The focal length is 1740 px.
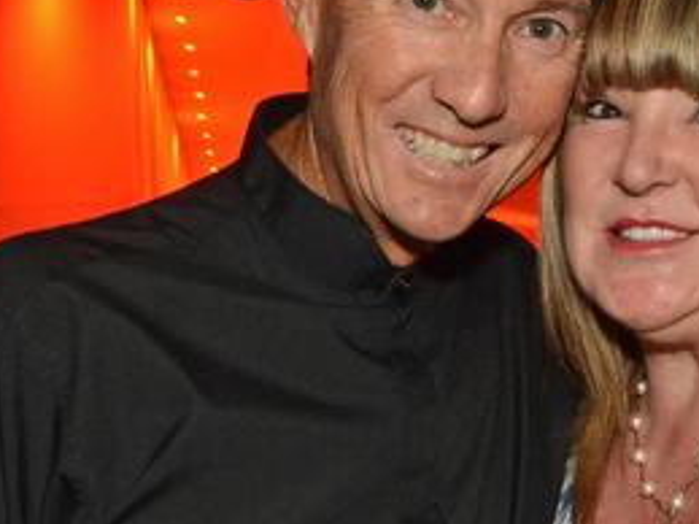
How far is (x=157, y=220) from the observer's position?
6.54 feet

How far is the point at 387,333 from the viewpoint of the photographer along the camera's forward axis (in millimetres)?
1958

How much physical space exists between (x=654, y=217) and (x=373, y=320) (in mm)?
340

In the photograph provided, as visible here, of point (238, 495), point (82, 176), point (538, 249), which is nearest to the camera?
point (238, 495)

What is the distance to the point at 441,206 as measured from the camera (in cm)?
192

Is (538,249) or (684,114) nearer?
(684,114)

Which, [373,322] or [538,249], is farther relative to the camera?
[538,249]

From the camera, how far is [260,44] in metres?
17.9

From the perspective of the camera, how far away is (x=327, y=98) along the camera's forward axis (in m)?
1.96

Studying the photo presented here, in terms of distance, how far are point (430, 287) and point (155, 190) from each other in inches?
531

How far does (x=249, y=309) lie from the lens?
191 centimetres

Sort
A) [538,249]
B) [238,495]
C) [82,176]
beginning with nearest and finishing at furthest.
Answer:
[238,495]
[538,249]
[82,176]

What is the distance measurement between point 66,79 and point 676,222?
12085 millimetres

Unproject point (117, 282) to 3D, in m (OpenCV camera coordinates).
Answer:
(-0.24, 0.02, 1.87)

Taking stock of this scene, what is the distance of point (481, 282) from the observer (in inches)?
89.3

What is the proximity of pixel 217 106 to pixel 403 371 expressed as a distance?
62.1ft

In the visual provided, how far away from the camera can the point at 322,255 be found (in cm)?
194

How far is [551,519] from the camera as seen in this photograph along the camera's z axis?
2147 millimetres

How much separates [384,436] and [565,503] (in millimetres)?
376

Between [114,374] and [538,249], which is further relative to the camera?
[538,249]

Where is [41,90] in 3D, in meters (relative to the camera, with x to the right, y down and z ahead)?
(-2.33, -1.31, 13.64)

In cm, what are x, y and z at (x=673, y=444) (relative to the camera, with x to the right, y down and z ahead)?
(40, 23, 212)

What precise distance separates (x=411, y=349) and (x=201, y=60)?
16831 mm
